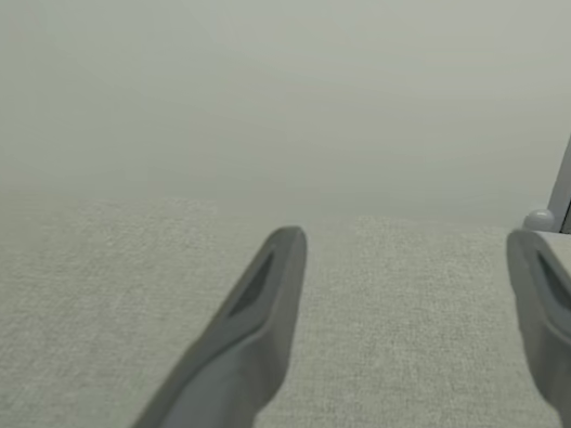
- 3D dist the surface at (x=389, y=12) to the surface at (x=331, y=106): 12.8 cm
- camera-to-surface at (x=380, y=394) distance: 22.7 cm
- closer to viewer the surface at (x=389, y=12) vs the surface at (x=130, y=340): The surface at (x=130, y=340)
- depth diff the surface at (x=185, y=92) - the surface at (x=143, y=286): 35.8 cm
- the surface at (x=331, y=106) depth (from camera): 63.3 cm
